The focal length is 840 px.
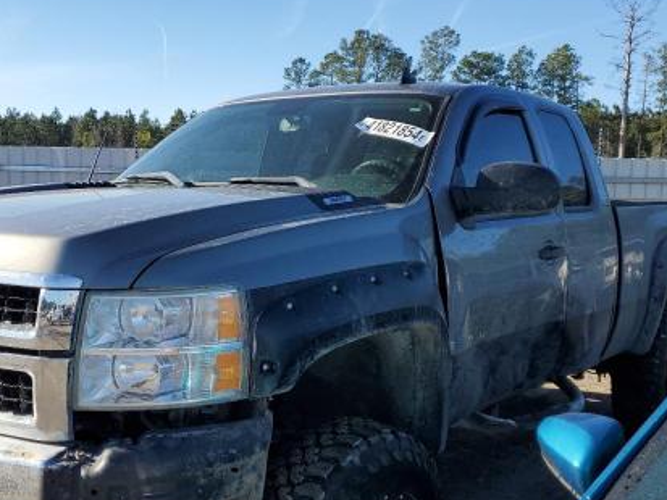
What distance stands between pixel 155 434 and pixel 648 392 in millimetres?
4124

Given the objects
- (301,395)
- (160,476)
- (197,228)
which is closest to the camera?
(160,476)

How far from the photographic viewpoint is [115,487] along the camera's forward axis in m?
2.02

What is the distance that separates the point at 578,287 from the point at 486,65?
5273 centimetres

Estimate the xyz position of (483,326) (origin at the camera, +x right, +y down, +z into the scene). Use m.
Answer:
(0.61, 0.31, 3.45)

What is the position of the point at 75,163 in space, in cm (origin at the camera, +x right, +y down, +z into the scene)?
(-606, -203, 1944)

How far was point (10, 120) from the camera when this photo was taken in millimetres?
67903

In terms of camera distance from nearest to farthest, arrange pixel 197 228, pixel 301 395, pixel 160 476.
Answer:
1. pixel 160 476
2. pixel 197 228
3. pixel 301 395

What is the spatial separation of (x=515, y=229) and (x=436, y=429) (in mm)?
1045

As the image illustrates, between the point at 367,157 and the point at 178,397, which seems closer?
the point at 178,397

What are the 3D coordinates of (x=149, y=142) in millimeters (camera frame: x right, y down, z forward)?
(-9612, -5604, 43554)

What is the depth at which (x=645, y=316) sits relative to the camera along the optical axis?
17.1 feet

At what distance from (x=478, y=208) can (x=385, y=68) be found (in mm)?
43458

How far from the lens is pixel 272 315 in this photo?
2.32 metres

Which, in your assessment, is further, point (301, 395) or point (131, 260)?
point (301, 395)

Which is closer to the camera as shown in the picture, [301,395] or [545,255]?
[301,395]

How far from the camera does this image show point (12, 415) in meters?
2.21

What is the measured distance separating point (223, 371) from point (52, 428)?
47cm

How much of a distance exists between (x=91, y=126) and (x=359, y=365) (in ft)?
221

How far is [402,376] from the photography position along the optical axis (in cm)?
306

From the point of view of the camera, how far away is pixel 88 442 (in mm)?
2139

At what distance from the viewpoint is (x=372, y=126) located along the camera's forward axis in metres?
3.61

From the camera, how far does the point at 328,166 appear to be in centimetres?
351
